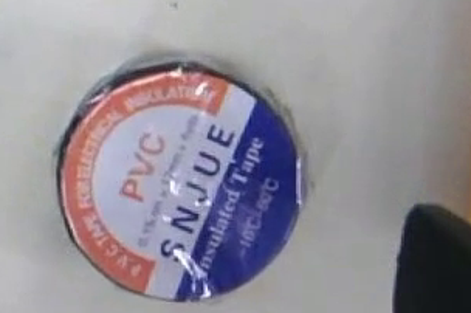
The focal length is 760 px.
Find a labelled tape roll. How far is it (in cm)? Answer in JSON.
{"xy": [182, 188], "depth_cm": 16.4}
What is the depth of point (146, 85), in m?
0.160
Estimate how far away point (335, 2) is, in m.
0.172
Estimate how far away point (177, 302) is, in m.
0.183
